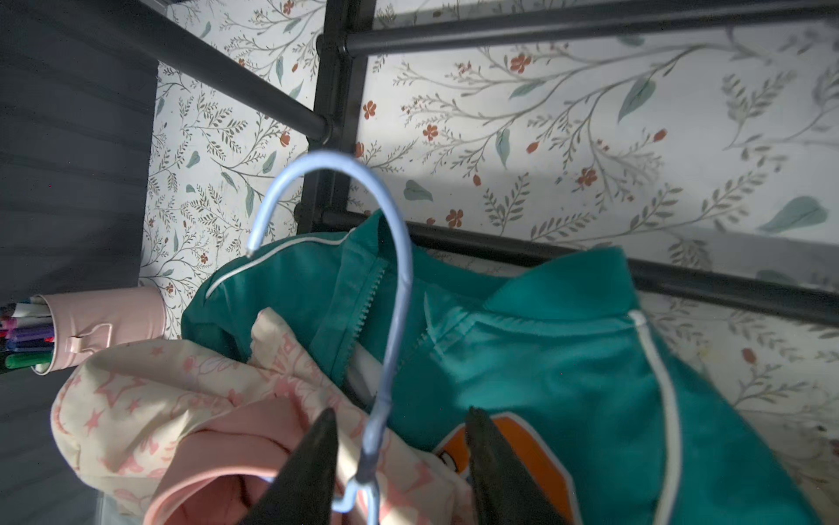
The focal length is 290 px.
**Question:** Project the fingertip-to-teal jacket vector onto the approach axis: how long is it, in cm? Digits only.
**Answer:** 4.0

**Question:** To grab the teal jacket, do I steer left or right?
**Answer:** right

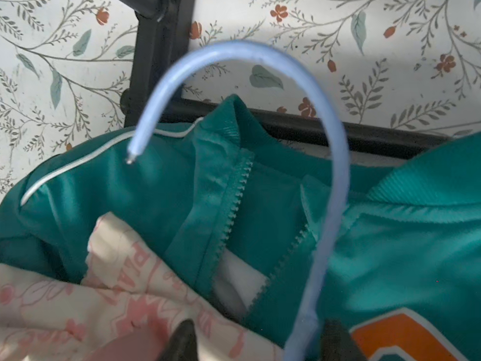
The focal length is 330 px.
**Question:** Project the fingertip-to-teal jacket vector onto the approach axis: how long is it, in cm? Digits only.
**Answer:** 3.6

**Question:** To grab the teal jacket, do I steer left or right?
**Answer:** right

